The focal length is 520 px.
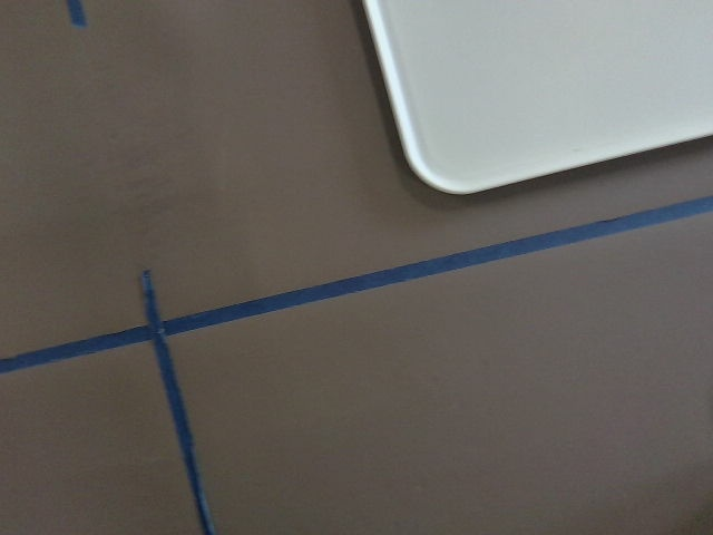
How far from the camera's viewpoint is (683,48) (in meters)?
0.328

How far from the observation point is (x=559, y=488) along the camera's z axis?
32.9 cm

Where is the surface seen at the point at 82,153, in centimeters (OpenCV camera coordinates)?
(-18.0, -7.7, 33.9)

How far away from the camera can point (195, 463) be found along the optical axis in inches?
13.19

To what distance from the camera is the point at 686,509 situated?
327 mm

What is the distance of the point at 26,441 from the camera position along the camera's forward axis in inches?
13.34

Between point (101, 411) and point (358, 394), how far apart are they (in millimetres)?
167

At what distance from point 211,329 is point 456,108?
212 mm

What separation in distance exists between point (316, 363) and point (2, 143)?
9.98 inches

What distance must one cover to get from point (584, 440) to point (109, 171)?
352 mm

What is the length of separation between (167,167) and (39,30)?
4.98 inches

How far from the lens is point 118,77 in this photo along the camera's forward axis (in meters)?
0.339

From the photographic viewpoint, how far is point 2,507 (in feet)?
1.112

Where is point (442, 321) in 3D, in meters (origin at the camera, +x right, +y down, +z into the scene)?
(0.055, 0.033, 0.332)

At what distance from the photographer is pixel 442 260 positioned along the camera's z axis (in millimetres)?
333

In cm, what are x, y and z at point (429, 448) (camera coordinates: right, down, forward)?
(4.6, 11.4, 33.2)

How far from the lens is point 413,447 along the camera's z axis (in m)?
0.332

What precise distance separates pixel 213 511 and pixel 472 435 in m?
0.174
